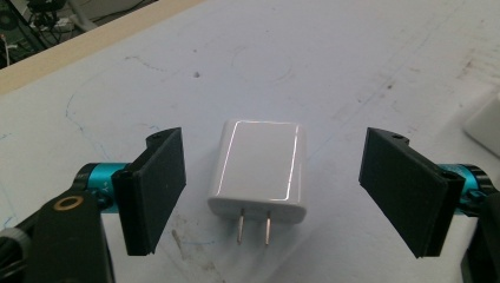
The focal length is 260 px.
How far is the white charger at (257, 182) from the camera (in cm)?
12.4
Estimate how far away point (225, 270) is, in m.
0.125
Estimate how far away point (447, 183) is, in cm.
6.6
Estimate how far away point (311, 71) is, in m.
0.207
